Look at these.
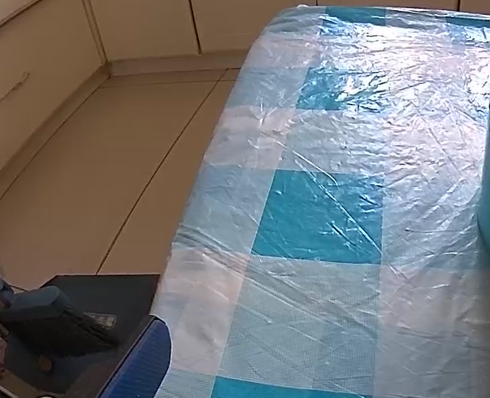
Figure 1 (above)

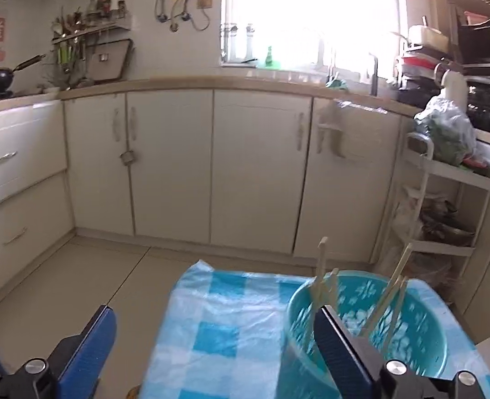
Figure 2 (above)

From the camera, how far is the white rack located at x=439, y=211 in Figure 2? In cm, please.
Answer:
93.3
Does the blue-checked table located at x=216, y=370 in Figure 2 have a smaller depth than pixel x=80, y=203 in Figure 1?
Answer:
Yes
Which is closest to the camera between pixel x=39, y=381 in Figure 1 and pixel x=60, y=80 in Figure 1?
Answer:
pixel x=39, y=381 in Figure 1
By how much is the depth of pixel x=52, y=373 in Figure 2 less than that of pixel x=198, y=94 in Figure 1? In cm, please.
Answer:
113.5
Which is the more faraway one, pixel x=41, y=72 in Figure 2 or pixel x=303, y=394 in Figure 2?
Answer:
pixel x=41, y=72 in Figure 2
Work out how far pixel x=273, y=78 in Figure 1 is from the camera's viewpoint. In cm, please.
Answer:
28.4
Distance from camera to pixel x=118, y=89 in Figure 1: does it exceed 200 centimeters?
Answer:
No
